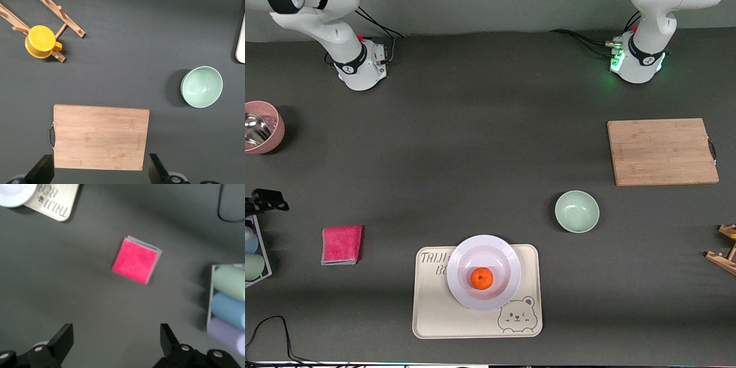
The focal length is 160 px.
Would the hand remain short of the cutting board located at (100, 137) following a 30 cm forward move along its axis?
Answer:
Yes
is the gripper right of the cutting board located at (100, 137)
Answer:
Yes
